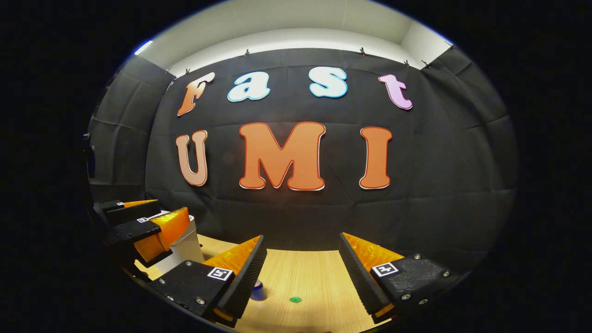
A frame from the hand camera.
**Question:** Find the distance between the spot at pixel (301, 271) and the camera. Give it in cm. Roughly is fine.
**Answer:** About 47 cm from the camera.

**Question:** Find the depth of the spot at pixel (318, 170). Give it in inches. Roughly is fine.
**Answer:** It's 23 in away.

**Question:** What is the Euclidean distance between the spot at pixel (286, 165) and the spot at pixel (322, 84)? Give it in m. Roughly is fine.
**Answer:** That's roughly 0.47 m.

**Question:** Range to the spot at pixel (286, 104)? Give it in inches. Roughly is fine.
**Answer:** That's 23 in.

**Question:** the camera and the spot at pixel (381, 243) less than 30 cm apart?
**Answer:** No.

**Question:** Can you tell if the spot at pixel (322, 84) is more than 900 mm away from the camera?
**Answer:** No.

